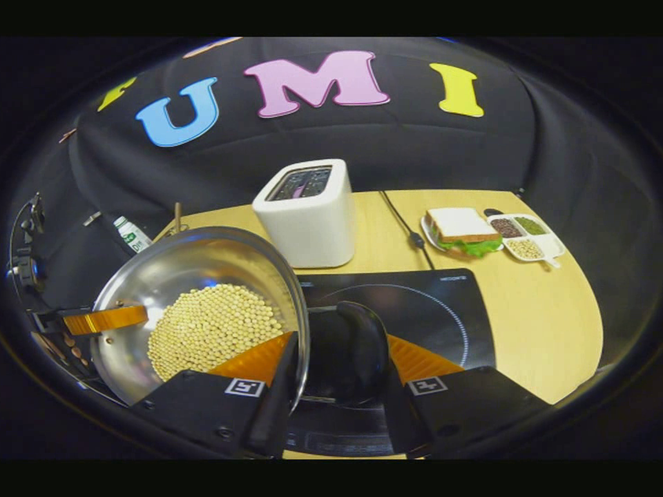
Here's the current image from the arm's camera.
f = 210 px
<question>the camera and the induction cooktop at x=421, y=304 less than 100 mm apart?
A. No
B. Yes</question>
<answer>A</answer>
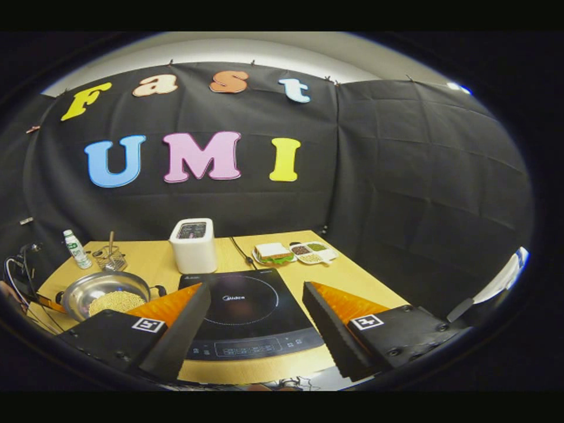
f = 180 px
<question>the camera and the white toaster at x=193, y=245 less than 1000 mm apart?
A. Yes
B. No</question>
<answer>A</answer>
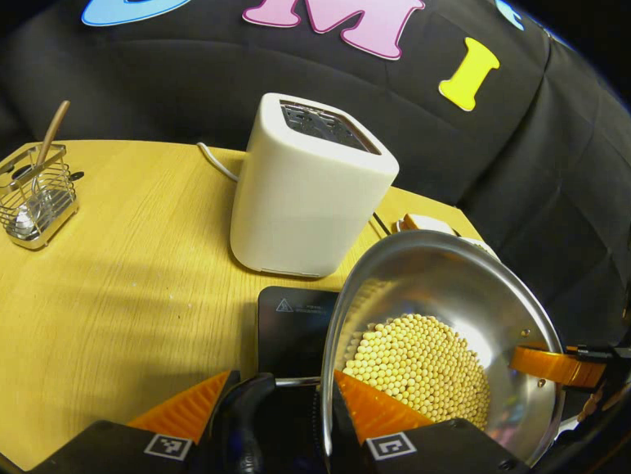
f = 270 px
<question>the camera and the white toaster at x=305, y=188 less than 110 mm apart?
A. No
B. Yes</question>
<answer>A</answer>
